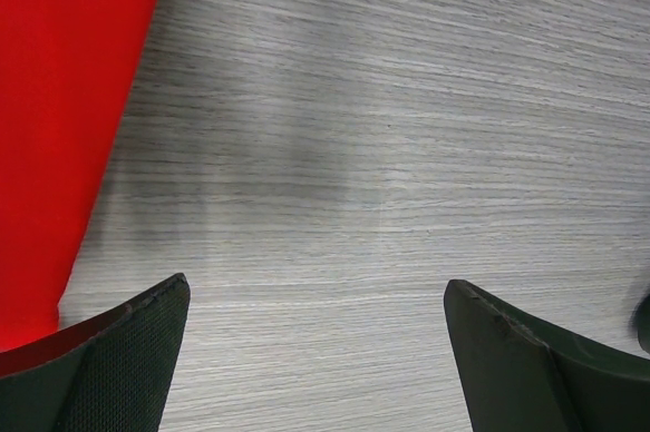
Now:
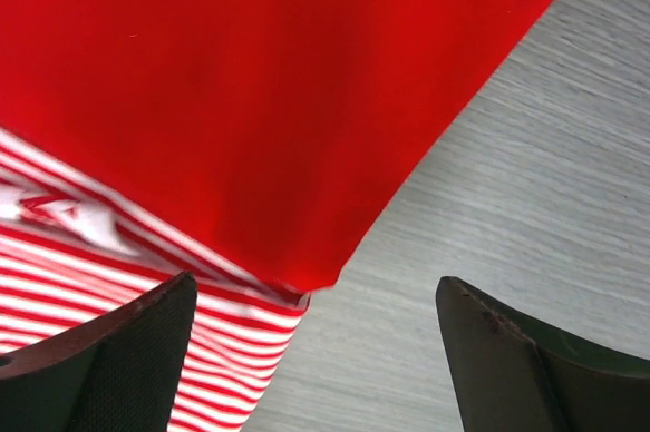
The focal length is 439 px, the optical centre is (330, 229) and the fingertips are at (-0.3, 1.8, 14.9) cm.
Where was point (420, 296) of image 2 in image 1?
[212, 295]
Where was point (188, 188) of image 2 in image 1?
out of view
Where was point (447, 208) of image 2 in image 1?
[195, 192]
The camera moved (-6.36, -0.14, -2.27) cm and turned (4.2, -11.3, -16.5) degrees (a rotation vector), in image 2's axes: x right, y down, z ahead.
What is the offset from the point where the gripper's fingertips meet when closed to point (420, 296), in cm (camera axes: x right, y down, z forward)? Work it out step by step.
Match in image 1: (212, 295)
Lens distortion: small
With the camera's turn undone = (212, 295) rotated by (-4.2, 11.3, 16.5) degrees = (281, 302)
Parallax in x = 281 − 420 = -139 px
Pixels from centre = 281 − 330 = -49 px
Depth = (focal length × move right − pixels from centre × move ahead) ÷ parallax = (439 × (-6.36) − (-49) × (-2.27)) ÷ (-139) = (-2792.04 − 111.23) ÷ (-139) = -2903.27 ÷ (-139) = 20.9 cm
Right of the camera = (x − centre x) × depth ÷ focal length = (420 − 330) × 20.9 ÷ 439 = 4.3 cm
Down from the camera = (y − centre y) × depth ÷ focal length = (296 − 229) × 20.9 ÷ 439 = 3.2 cm
Offset = (right, down, depth) − fingertips = (4.3, 3.2, 20.9) − (-0.3, 1.8, 14.9) = (4.6, 1.4, 6.0) cm
Between the fingers? no
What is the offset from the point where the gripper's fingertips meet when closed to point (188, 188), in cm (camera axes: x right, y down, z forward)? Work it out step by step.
Match in image 1: out of view, so can't triangulate
Estimated depth ≈ 16.2 cm
Right of the camera = (x − centre x) × depth ÷ focal length = (188 − 330) × 16.2 ÷ 439 = -5.2 cm
Down from the camera = (y − centre y) × depth ÷ focal length = (188 − 229) × 16.2 ÷ 439 = -1.5 cm
Offset = (right, down, depth) − fingertips = (-5.2, -1.5, 16.2) − (-0.3, 1.8, 14.9) = (-4.9, -3.3, 1.3) cm
Between the fingers? no
